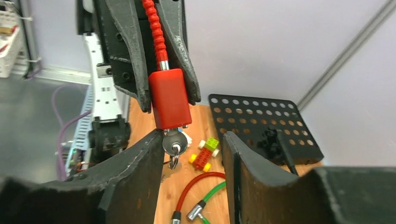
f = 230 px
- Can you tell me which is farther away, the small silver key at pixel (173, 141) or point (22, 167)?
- point (22, 167)
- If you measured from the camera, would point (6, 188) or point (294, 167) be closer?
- point (6, 188)
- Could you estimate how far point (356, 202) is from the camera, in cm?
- about 3 centimetres
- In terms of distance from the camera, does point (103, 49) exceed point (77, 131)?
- no
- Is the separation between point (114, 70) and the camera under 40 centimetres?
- yes
